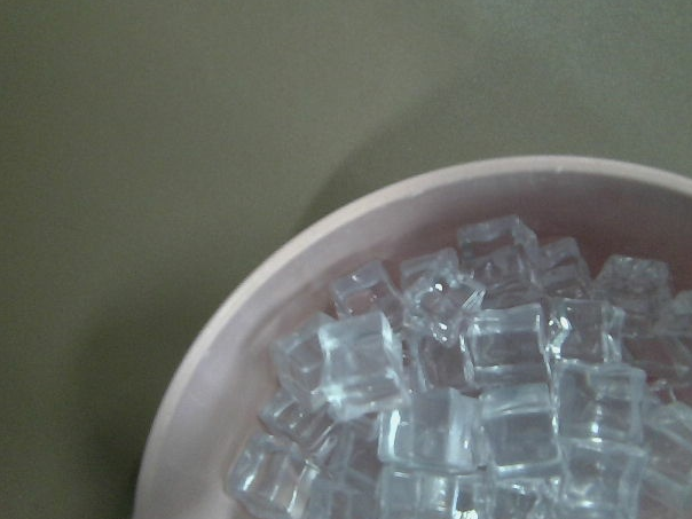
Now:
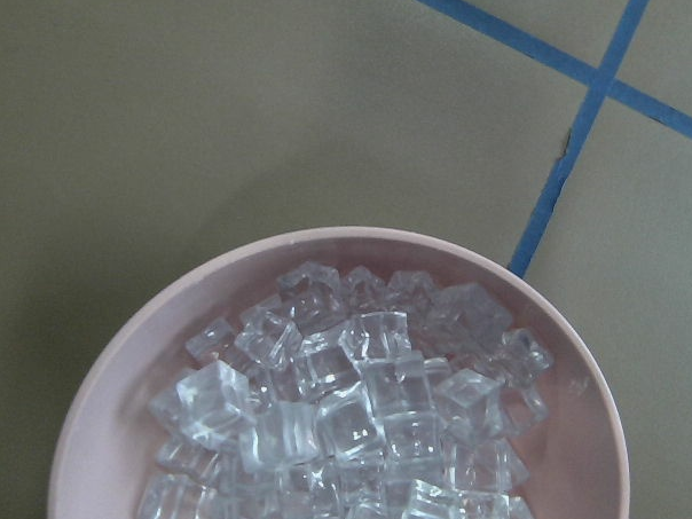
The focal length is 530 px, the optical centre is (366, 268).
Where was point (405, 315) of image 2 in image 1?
[623, 314]
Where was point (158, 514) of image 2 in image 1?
[250, 481]
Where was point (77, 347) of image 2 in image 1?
[191, 260]
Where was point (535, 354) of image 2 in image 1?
out of view
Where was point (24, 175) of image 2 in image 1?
[179, 47]
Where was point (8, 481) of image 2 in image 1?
[82, 392]
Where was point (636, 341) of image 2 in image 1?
out of view
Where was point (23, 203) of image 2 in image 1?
[170, 79]
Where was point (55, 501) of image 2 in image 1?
[156, 439]
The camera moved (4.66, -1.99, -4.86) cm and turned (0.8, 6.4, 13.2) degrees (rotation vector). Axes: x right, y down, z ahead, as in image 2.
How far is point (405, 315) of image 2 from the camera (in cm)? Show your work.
Same point in image 1: (623, 314)
Lens distortion: small
Without the rotation = (623, 314) rotated by (-0.8, -6.4, -13.2) degrees = (558, 268)
Disparity in x = 558 − 405 = 153 px
Pixels from centre = 558 − 366 = 192 px
Depth = (focal length × move right − pixels from centre × move ahead) ÷ disparity = (530 × 4.66 − 192 × (-4.86)) ÷ 153 = (2469.8 − (-933.12)) ÷ 153 = 3402.92 ÷ 153 = 22.2 cm
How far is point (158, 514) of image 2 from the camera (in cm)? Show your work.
Same point in image 1: (250, 481)
Lens distortion: small
Without the rotation = (250, 481) rotated by (-0.8, -6.4, -13.2) degrees = (241, 524)
Disparity in x = 241 − 158 = 83 px
Pixels from centre = 241 − 366 = -125 px
Depth = (focal length × move right − pixels from centre × move ahead) ÷ disparity = (530 × 4.66 − (-125) × (-4.86)) ÷ 83 = (2469.8 − 607.5) ÷ 83 = 1862.3 ÷ 83 = 22.4 cm
